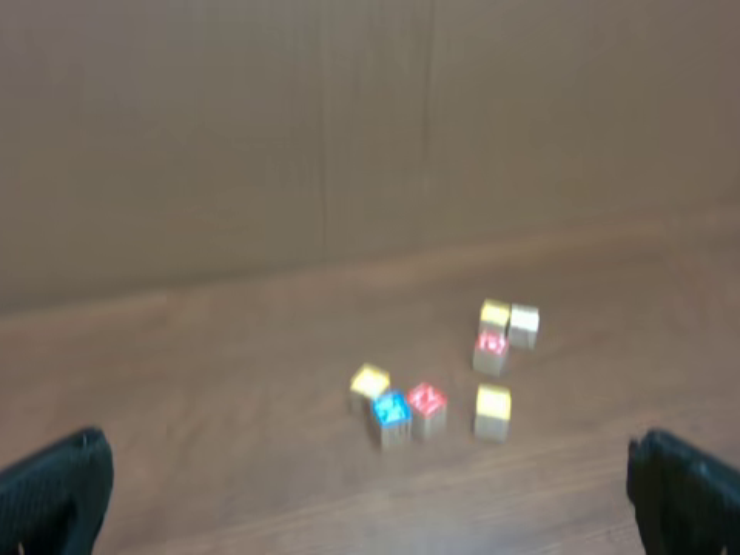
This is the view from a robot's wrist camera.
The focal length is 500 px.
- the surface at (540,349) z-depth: 57.6 centimeters
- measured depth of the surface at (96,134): 57.7 centimeters
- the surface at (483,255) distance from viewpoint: 75.9 centimeters
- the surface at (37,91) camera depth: 54.0 centimeters
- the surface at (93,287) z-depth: 66.9 centimeters
